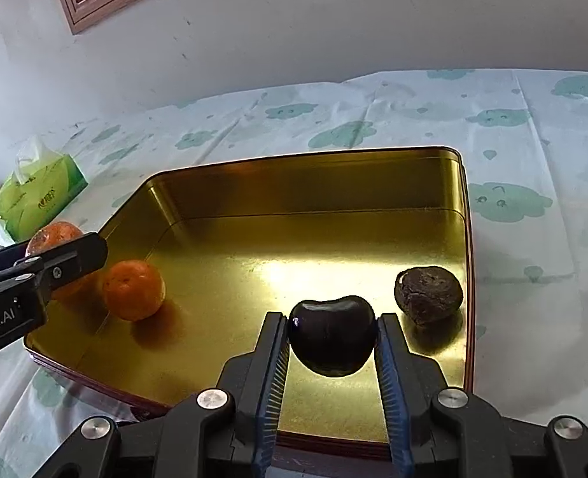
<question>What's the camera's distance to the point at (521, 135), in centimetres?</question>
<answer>28.9</answer>
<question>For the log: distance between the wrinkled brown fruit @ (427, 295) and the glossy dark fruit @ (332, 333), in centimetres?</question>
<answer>7.9</answer>
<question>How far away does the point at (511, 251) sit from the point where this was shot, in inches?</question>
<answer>8.0</answer>
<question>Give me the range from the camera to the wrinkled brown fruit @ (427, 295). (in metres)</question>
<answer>0.172</answer>
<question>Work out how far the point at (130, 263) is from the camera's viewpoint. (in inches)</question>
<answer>9.4</answer>
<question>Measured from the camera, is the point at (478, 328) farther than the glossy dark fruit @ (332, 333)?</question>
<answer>Yes.</answer>
